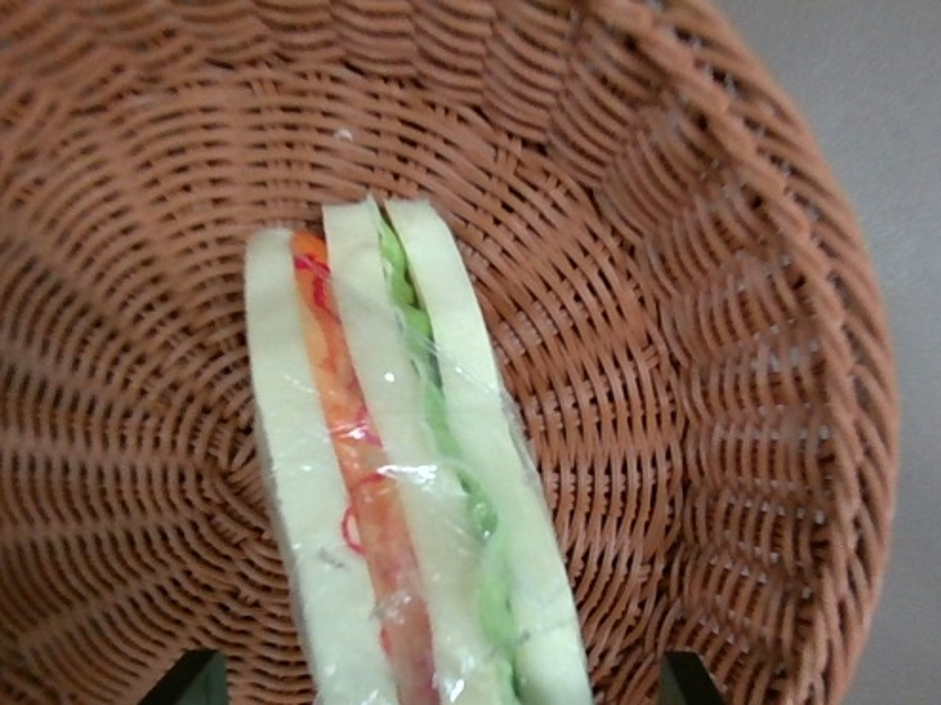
[request] What's the fingertip-to-target distance if the target is the sandwich at pixel [424, 571]?
[reply] 1.8 in
